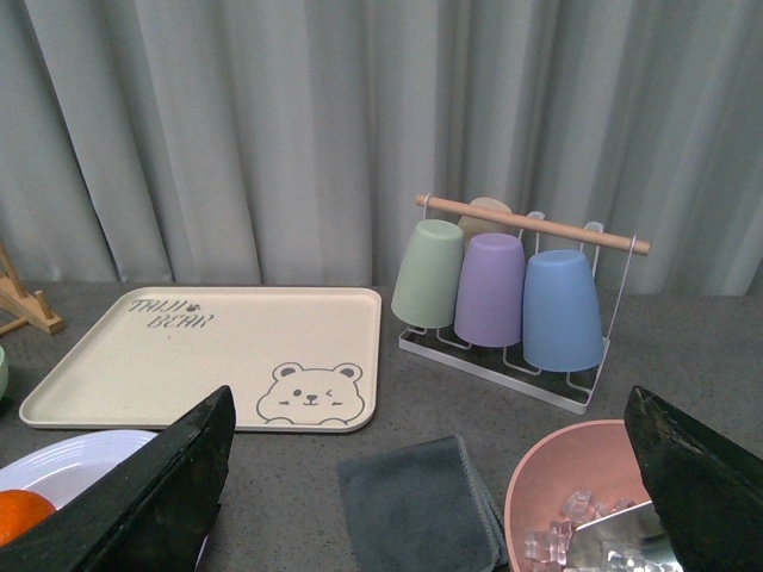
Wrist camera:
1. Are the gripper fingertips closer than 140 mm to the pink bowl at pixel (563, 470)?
no
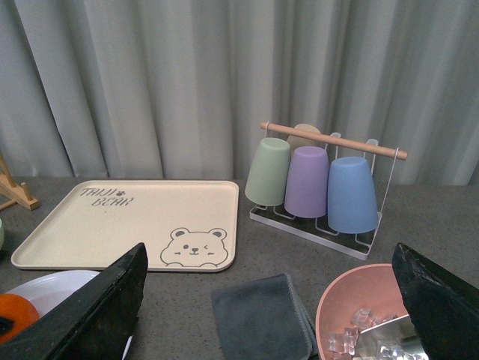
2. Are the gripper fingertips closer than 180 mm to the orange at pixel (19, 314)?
no
